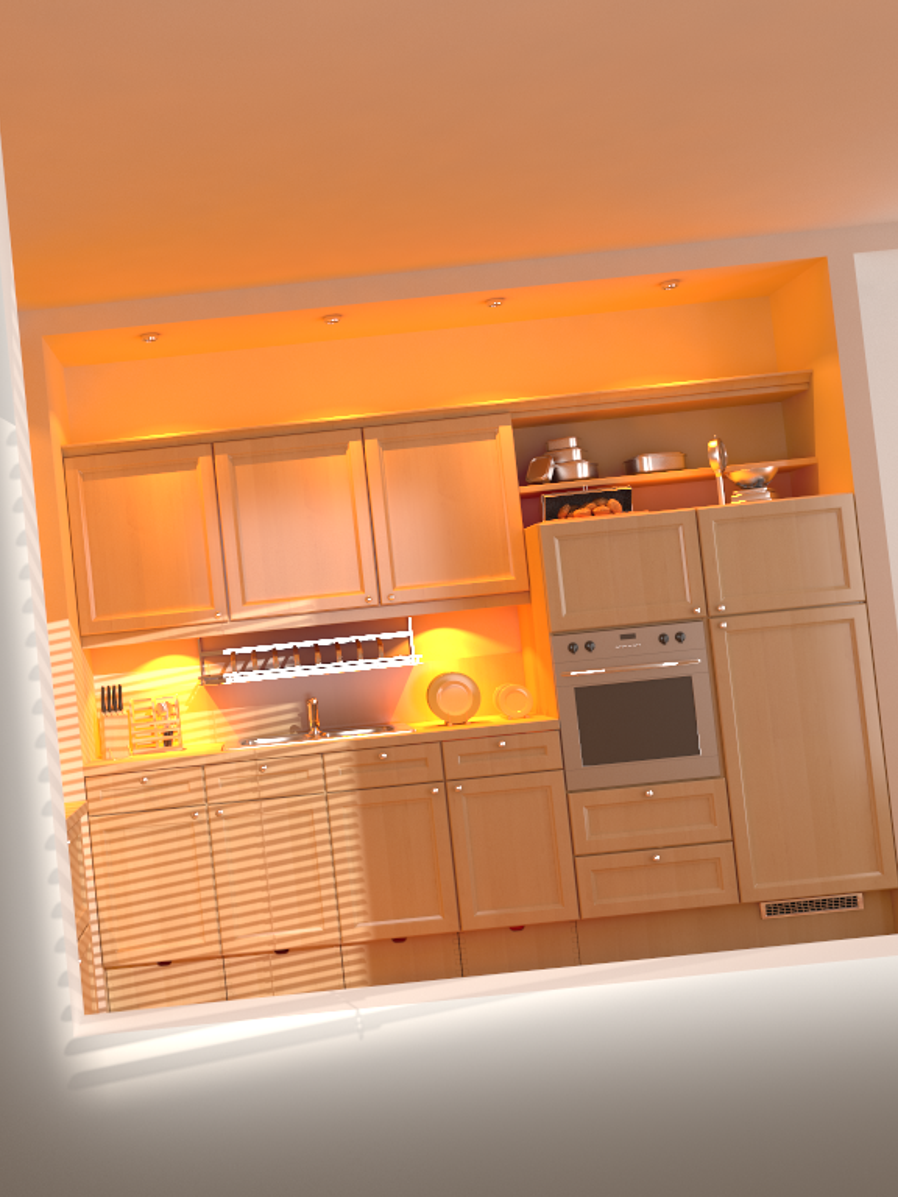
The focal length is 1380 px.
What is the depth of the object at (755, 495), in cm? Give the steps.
Opposite edges: (730, 498), (773, 493)
Actual span ≈ 17.0 cm
Apparent span = √((773 − 730)² + (498 − 493)²) = 43 px
Depth = focal length × actual span / apparent span = 1380 × 17.0 / 43 = 545.6 cm
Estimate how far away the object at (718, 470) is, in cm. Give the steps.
Opposite edges: (716, 436), (720, 504)
Actual span ≈ 26.9 cm
Apparent span = √((720 − 716)² + (504 − 436)²) = 68 px
Depth = focal length × actual span / apparent span = 1380 × 26.9 / 68 = 545.9 cm
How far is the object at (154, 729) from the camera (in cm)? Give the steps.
Opposite edges: (155, 696), (155, 752)
Actual span ≈ 22.8 cm
Apparent span = 752 − 696 = 56 px
Depth = focal length × actual span / apparent span = 1380 × 22.8 / 56 = 561.9 cm
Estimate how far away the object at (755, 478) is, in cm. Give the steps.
Opposite edges: (727, 474), (777, 471)
Actual span ≈ 19.4 cm
Apparent span = √((777 − 727)² + (474 − 471)²) = 50 px
Depth = focal length × actual span / apparent span = 1380 × 19.4 / 50 = 535.4 cm
